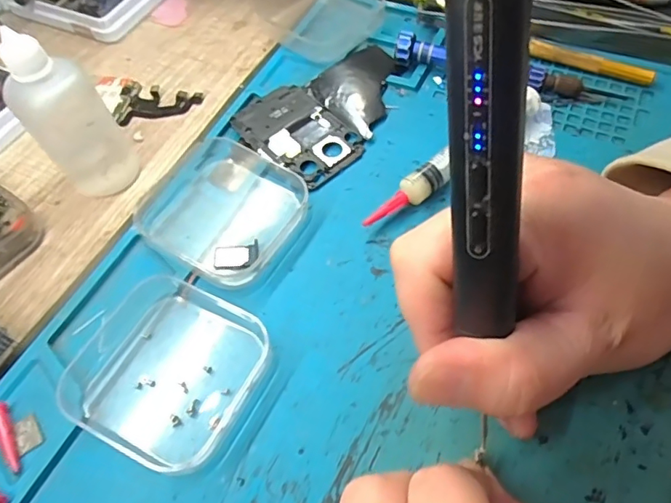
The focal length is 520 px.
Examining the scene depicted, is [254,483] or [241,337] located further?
[241,337]

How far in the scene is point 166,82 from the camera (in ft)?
1.044

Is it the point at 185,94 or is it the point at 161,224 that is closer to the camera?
the point at 161,224

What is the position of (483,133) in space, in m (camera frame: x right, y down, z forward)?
(0.032, -0.025, 0.109)

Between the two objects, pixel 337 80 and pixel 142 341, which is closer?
pixel 142 341

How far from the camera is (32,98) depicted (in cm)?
22.8

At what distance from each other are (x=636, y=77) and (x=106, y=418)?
0.990 ft

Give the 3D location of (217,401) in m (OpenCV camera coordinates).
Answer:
(-0.045, 0.058, 0.202)

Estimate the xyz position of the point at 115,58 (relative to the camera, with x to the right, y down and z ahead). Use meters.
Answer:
(-0.138, -0.122, 0.338)

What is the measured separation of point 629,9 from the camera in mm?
299

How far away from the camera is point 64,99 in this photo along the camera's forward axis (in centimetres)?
23.3

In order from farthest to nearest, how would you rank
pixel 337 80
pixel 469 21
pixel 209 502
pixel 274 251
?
pixel 337 80
pixel 274 251
pixel 209 502
pixel 469 21

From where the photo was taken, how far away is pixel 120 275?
0.785ft

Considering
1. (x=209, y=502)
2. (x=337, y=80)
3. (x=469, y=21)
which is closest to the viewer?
(x=469, y=21)

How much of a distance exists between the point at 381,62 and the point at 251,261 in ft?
0.480

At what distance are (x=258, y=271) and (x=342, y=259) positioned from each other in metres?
0.037

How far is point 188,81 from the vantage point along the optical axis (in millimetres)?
318

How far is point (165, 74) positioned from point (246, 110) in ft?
0.249

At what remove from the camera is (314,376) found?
0.206 m

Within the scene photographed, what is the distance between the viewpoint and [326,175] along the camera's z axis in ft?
0.847

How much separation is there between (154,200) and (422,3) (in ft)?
0.622

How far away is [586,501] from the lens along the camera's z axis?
0.560 feet

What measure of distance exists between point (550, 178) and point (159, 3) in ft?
1.050
